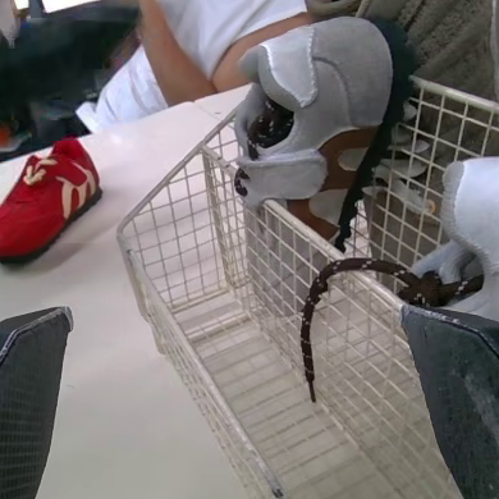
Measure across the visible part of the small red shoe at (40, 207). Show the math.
Real size ≈ 6.9 cm
Edges: (17, 183), (63, 230)
Apparent size = √((63 - 17)² + (230 - 183)²) = 66 px
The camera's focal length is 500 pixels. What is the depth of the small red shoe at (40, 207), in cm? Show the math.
Distance = focal length · real size / apparent size = 500 · 6.9 / 66 = 52.3 cm
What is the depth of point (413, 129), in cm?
23.5
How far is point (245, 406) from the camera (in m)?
0.342
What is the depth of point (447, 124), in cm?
22.3
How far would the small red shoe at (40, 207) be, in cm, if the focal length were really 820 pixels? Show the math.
Distance = focal length · real size / apparent size = 820 · 6.9 / 66 = 85.7 cm
